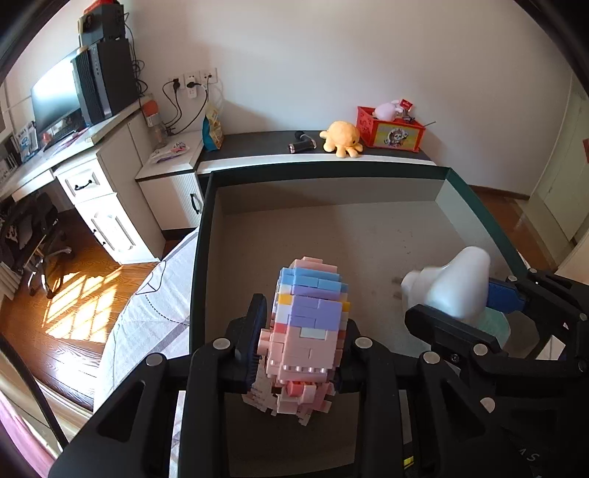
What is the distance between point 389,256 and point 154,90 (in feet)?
4.209

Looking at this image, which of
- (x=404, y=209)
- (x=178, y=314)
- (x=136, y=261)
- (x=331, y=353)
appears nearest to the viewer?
(x=331, y=353)

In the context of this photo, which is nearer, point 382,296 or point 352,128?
point 382,296

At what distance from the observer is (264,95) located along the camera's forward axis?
3.173 ft

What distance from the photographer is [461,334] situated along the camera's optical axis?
0.071 m

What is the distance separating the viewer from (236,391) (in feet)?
0.213

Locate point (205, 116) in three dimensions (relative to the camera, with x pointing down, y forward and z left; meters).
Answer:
(-0.564, 0.853, 0.375)

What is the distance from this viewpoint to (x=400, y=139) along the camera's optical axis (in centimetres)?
99.4

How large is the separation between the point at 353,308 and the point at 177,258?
167mm

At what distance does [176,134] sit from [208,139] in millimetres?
278

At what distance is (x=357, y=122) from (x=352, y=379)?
1291 mm

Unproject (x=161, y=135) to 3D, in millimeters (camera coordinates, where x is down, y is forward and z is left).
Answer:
(-544, 923, 653)

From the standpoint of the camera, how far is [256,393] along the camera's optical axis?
4.34 inches

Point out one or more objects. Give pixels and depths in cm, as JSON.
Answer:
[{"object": "big open box", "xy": [201, 235], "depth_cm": 15.1}, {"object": "pastel brick model", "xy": [307, 331], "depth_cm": 6.5}, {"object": "white bottle", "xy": [453, 285], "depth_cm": 9.1}]

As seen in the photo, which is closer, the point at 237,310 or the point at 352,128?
the point at 237,310

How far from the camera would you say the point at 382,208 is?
24.5 centimetres

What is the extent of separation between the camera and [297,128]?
1130 millimetres

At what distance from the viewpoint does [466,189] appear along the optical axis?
200 millimetres
